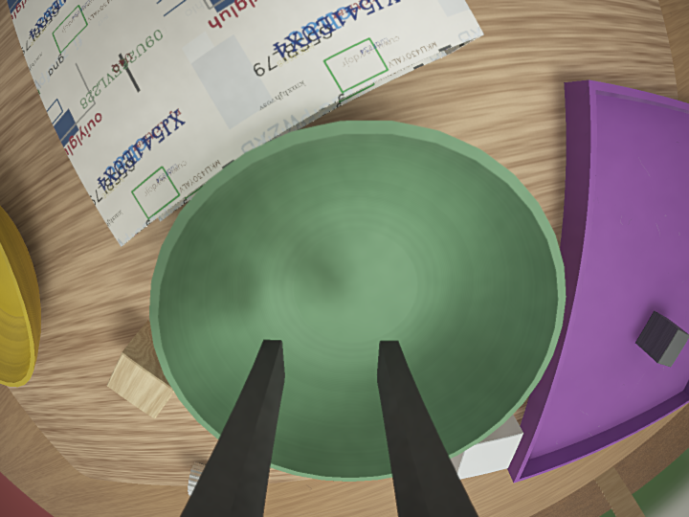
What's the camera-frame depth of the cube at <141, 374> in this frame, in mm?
Estimated at 122 mm.
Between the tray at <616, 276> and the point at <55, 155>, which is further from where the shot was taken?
The more distant is the tray at <616, 276>.
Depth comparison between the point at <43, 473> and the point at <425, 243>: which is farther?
The point at <43, 473> is the farther one.
